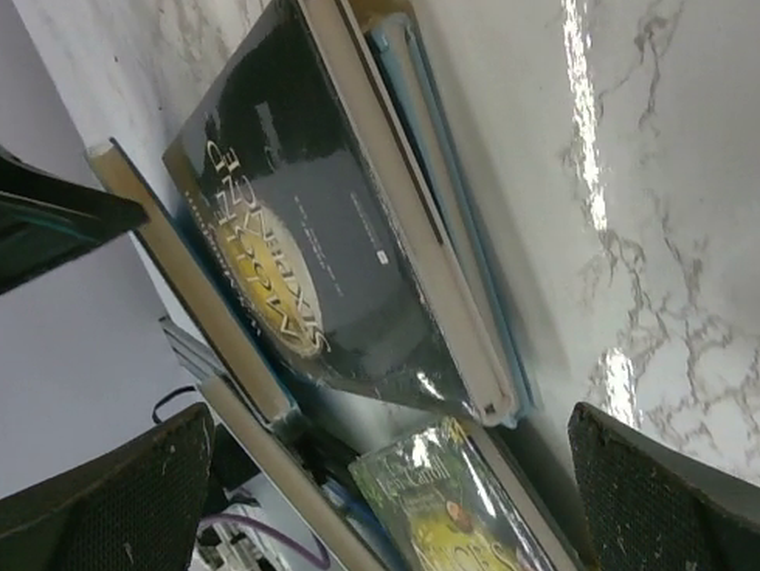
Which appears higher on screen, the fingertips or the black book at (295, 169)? The black book at (295, 169)
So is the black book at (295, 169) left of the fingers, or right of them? Left
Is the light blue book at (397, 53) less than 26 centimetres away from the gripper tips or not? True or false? True
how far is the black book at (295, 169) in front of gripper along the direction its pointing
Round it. 11 centimetres
